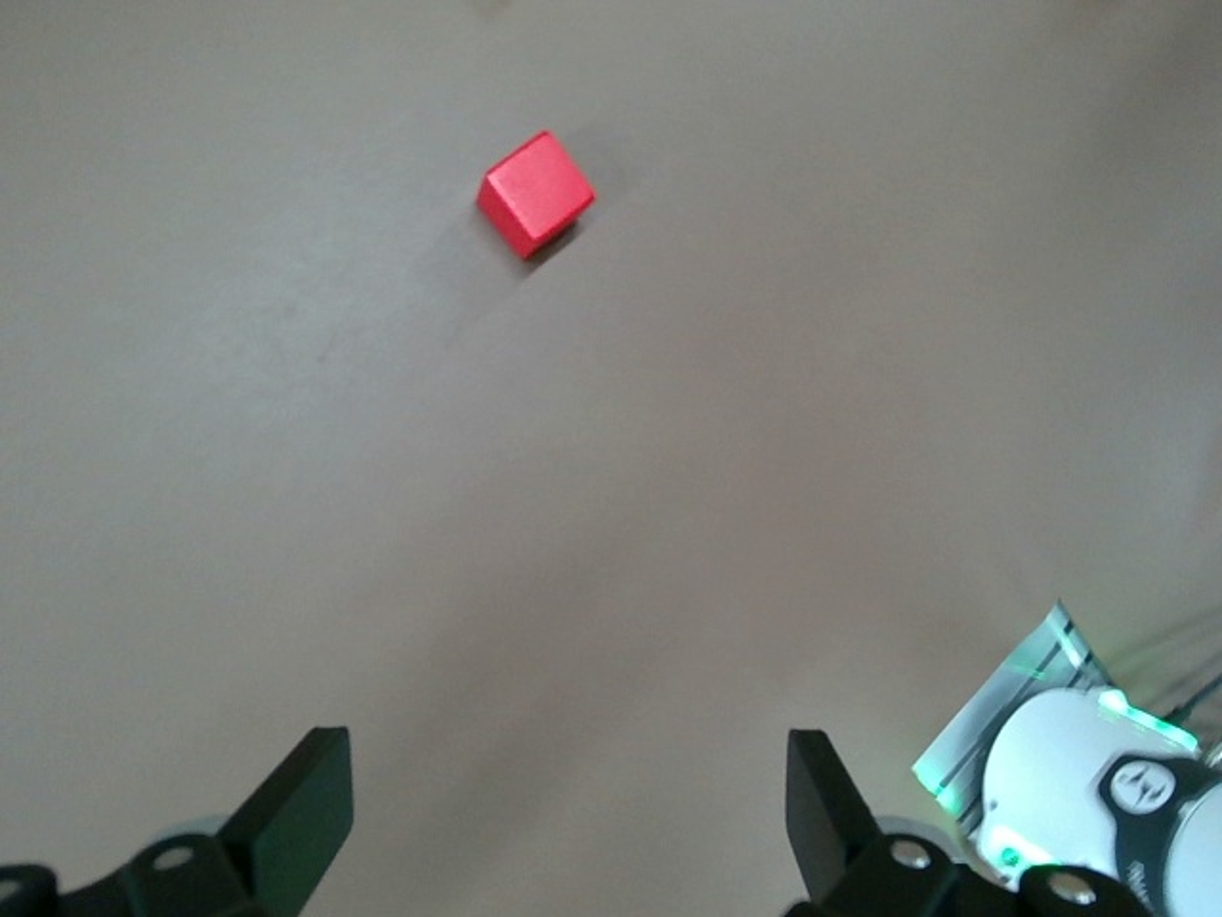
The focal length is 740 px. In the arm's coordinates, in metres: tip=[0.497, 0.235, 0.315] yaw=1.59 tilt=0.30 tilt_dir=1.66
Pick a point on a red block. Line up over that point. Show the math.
Red block: at (537, 191)
Spot straight below the gripper: (454, 533)
Gap right in the picture: about 0.050 m
Gap up in the picture: about 0.204 m
Picture right, in the arm's axes = (cos(yaw), sin(yaw)) = (cos(1.59), sin(1.59)) = (-0.019, 1.000)
Picture up, in the arm's axes = (-sin(yaw), cos(yaw)) = (-1.000, -0.019)
Move = gap right * picture right + gap up * picture up = 0.050 * (-0.019, 1.000) + 0.204 * (-1.000, -0.019) = (-0.205, 0.046) m
New position = tip + move = (0.497, 0.235) + (-0.205, 0.046) = (0.292, 0.281) m
Distance to move = sqrt((-0.205)^2 + 0.046^2) = 0.210 m
Lined up before moving (within 0.02 m)? 0.210 >= 0.02, so no
